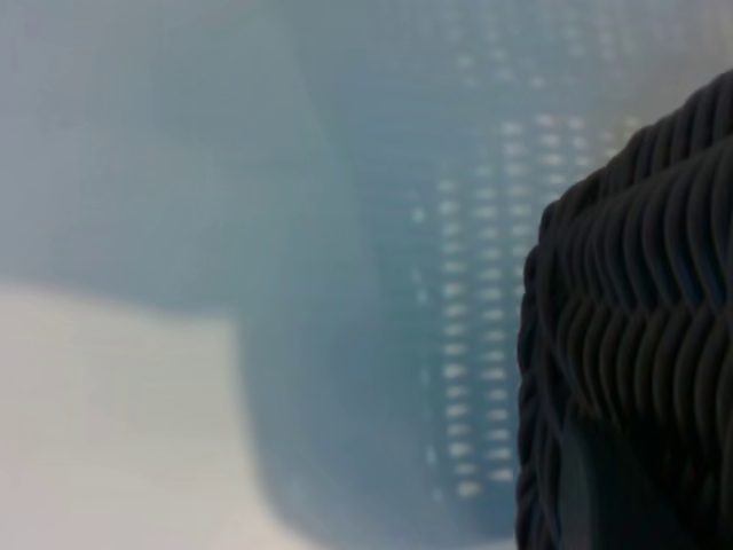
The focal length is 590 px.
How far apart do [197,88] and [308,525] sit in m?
0.145

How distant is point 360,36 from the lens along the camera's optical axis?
0.209 m

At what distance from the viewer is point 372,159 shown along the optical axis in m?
0.207

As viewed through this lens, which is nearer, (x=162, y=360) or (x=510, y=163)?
(x=162, y=360)

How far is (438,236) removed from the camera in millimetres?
213

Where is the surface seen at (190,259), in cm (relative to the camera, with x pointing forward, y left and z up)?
(18.7, 5.7, 0.0)

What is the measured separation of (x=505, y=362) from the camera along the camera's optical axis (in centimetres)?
21.7

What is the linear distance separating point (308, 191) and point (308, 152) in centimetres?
1.3

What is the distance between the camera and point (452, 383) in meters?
0.211

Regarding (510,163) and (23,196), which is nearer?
(23,196)

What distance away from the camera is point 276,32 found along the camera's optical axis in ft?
0.656

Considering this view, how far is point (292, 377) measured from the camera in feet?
0.636

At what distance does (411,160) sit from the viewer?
21.1cm

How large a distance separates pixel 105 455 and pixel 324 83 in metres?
0.136

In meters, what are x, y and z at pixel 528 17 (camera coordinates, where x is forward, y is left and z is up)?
(0.230, -0.060, 0.093)

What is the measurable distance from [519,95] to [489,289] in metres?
0.075
